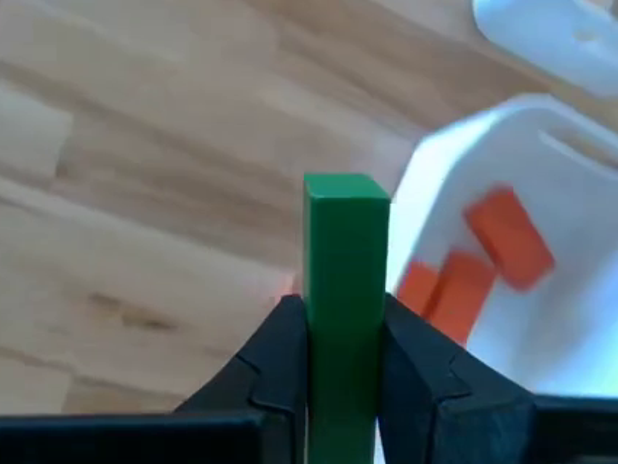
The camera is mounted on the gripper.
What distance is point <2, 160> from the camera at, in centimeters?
Its depth is about 23.9 cm.
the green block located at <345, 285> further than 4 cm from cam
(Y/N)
Y
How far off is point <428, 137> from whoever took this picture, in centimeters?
Approximately 29.0 cm.
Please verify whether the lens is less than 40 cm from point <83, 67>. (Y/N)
Y
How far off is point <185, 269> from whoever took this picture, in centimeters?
It's roughly 26.8 cm from the lens.
